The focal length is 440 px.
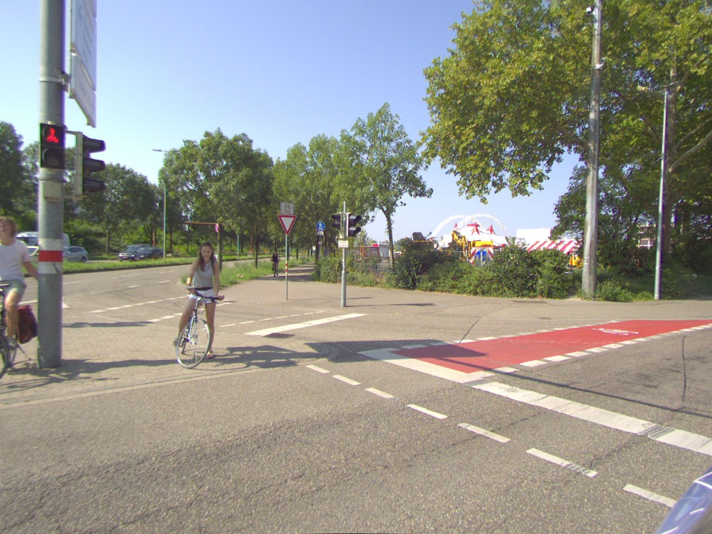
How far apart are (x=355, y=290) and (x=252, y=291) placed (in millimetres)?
4428

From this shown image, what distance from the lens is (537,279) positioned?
18.1m

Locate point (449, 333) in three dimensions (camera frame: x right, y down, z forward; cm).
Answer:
(201, 137, 956)

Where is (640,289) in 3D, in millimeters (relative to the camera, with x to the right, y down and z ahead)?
(11791, 890, 18398)

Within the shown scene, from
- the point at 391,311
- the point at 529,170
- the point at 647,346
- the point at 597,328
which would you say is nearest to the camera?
the point at 647,346

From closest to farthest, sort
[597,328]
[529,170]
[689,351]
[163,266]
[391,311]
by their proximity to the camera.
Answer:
[689,351], [597,328], [391,311], [529,170], [163,266]

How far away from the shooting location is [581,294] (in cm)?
1776

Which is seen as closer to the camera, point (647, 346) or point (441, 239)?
point (647, 346)

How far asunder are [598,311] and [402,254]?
33.8ft

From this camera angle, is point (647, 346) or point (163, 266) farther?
point (163, 266)

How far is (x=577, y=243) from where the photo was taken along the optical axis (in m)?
20.8

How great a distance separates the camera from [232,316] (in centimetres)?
1157

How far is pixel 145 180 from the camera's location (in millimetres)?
59414

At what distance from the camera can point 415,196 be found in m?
21.0

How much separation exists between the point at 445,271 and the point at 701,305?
31.0 feet

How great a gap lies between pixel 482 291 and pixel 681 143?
57.8 ft

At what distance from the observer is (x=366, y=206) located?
19.5 metres

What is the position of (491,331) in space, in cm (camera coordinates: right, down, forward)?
(300, 139, 986)

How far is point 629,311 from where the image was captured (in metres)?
14.2

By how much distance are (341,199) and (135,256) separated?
27223 mm

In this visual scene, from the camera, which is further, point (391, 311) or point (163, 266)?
point (163, 266)

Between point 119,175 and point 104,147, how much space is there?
189 ft

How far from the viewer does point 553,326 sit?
1077cm
